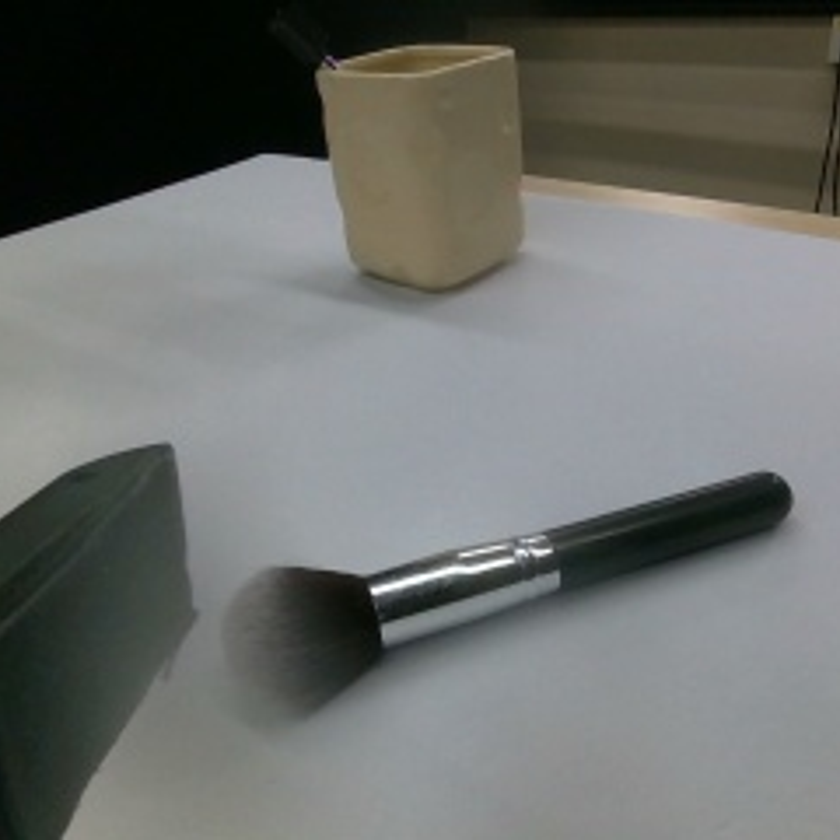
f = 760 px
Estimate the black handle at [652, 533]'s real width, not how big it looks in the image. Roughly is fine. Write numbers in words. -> seventeen millimetres
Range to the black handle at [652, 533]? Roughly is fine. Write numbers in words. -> two hundred fourteen millimetres
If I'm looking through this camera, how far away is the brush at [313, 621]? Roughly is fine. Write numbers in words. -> one hundred eighty-four millimetres
